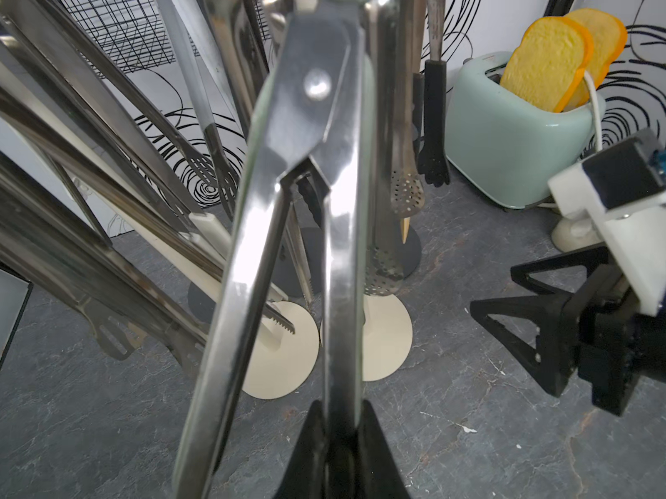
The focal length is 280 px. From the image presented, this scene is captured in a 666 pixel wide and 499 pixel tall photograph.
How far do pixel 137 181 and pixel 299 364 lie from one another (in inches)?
12.99

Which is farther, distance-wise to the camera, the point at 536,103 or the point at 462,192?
the point at 462,192

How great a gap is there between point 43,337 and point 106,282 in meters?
0.55

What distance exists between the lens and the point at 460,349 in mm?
393

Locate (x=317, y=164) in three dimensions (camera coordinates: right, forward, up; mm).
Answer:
(-4, 71, 20)

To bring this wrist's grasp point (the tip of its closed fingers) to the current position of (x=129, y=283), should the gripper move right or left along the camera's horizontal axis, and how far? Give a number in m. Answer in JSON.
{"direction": "left", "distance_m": 0.119}

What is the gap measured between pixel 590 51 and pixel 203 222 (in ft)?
1.61

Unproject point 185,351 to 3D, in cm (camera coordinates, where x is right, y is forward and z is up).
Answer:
(-10.8, 20.7, -7.0)

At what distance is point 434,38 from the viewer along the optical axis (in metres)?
0.22

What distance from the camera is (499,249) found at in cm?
46.8

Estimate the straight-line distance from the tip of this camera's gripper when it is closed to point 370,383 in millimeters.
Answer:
322

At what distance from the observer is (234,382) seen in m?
0.07

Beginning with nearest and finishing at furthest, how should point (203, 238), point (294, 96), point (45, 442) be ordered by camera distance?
point (294, 96)
point (203, 238)
point (45, 442)

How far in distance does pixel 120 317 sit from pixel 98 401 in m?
0.39

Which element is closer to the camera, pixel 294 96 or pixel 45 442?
pixel 294 96

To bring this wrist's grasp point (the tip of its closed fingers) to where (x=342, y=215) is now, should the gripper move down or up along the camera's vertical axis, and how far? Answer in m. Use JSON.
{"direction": "up", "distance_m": 0.059}

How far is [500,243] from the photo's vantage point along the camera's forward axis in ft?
1.56

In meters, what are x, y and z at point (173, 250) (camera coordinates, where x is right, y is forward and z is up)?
(-0.094, 0.166, -0.001)

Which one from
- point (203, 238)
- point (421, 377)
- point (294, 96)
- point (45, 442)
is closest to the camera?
point (294, 96)

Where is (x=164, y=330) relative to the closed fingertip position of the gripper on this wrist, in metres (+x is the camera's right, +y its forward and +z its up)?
(-0.115, 0.094, 0.000)

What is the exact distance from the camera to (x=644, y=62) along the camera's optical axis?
0.44 metres

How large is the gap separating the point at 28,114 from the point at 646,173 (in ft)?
0.93

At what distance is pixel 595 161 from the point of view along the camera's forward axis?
0.16m

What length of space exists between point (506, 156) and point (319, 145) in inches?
18.88

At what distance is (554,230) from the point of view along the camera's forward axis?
46.0 cm

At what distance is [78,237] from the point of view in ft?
0.45

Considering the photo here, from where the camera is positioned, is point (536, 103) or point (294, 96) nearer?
point (294, 96)
